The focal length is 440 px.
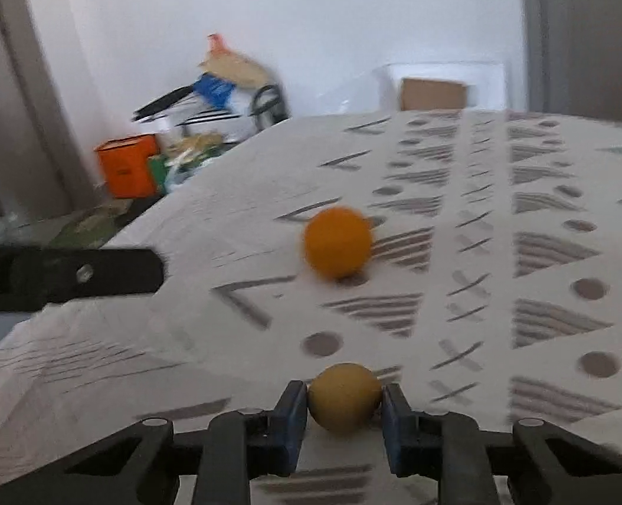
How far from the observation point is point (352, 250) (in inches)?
8.98

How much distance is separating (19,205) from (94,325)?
114.87 inches

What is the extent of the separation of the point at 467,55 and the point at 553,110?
371mm

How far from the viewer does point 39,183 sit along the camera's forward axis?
2.472 m

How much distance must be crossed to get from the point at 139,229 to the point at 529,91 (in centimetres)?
149.8

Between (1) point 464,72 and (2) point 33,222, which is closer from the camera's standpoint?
(1) point 464,72

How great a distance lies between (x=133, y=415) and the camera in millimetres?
191

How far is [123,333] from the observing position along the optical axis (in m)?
0.244

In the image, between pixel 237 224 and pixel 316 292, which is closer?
pixel 316 292

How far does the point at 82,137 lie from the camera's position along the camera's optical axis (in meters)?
2.393

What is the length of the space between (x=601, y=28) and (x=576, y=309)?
1.500 metres

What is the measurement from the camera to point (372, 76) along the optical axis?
1.499 metres

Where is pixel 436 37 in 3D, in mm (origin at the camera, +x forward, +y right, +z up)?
(1439, 441, 800)

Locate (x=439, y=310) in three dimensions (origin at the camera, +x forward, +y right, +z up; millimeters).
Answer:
(204, 62, -28)

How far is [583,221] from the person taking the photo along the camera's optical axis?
228mm

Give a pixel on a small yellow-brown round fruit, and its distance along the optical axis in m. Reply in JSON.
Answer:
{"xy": [345, 396], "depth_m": 0.126}

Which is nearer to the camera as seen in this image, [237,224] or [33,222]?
[237,224]

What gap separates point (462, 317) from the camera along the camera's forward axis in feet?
0.647
